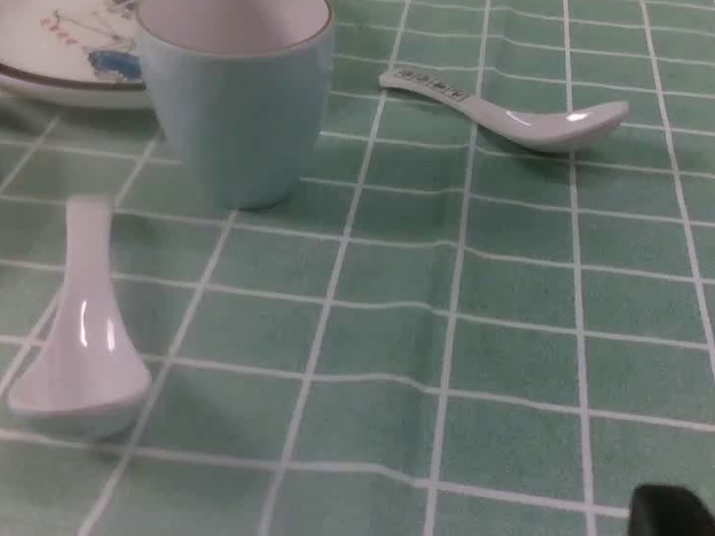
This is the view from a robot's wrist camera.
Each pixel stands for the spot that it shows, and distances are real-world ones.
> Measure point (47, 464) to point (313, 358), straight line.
3.6 inches
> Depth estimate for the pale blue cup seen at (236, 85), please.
13.1 inches
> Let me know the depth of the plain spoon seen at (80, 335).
12.5 inches
